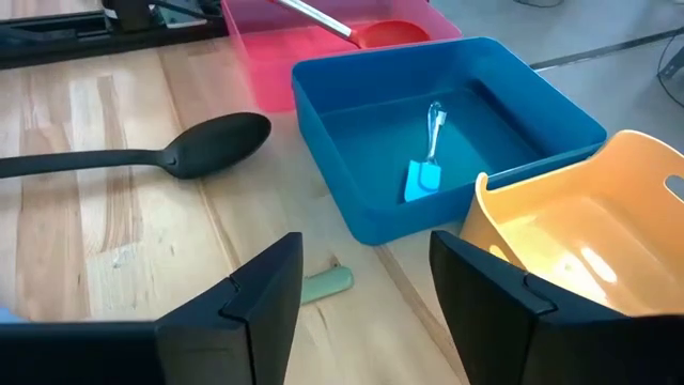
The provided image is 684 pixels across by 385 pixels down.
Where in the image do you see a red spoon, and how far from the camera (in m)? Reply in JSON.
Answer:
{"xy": [390, 31], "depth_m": 0.467}

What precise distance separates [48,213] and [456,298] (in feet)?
1.08

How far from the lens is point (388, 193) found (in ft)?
1.09

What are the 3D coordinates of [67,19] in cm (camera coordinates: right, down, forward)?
(-33.2, -20.7, 42.1)

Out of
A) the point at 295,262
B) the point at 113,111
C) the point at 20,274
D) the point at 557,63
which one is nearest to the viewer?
the point at 295,262

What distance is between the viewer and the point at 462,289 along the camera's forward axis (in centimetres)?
8.4

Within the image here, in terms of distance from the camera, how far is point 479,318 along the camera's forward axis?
0.252 ft

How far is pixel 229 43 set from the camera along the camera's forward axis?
0.47 metres

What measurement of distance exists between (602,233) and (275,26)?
46.4cm

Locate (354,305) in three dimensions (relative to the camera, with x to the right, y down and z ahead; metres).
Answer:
(0.011, 0.087, 0.261)

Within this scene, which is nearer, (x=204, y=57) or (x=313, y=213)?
(x=313, y=213)

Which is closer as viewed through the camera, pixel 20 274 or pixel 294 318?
pixel 294 318

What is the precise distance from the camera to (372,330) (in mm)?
250

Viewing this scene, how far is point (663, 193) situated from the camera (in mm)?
295

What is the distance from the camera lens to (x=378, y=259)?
0.29 m

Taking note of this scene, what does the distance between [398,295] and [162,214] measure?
20.4cm

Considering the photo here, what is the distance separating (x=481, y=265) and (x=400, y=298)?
0.658ft

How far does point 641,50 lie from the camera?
2.38m
